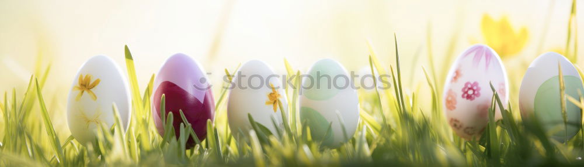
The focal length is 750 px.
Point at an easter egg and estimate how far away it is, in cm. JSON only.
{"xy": [473, 90], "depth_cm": 46.2}
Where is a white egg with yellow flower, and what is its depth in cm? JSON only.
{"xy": [97, 98], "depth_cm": 45.4}
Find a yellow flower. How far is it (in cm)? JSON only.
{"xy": [503, 36], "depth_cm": 61.1}
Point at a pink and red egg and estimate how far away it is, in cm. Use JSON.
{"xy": [183, 95], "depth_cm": 45.5}
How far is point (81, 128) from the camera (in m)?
0.459
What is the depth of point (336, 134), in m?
0.456
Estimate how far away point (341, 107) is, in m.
0.454
